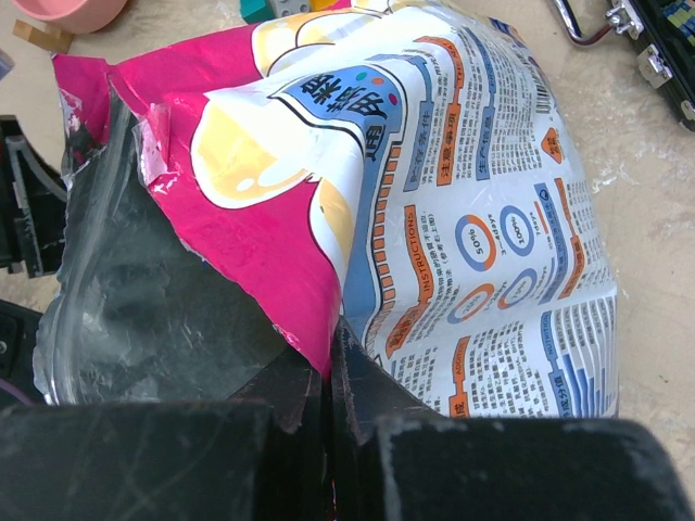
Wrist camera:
the depth at the point at 169,104, in millimeters? A rough figure will do. Digits only. 140
Checking: how far is the point at 224,477 from the bag at 470,216, in millimeters? A rough figure will do. Digits only. 185
From where the camera stands, is the point at 626,274 or the bag at 470,216 closer? bag at 470,216
I need the actual distance from the point at 364,372 to the point at 604,80, not the on-screen one. Report lengths in millimeters. A rough figure will do. Digits only. 390
From the camera's point of view, is the point at 201,54 or the point at 677,42 farther away? point at 677,42
From where this photo was taken, how far away is the point at 364,372, in millimeters? A rough figure will do. Digits only. 98
Tell me how far it is between the point at 201,54 and the point at 677,42. Report lengths in millimeters. A rough figure will do. Digits only. 343
Depth reading at the point at 224,477, in millimeters? A rough figure will do. Digits only. 31
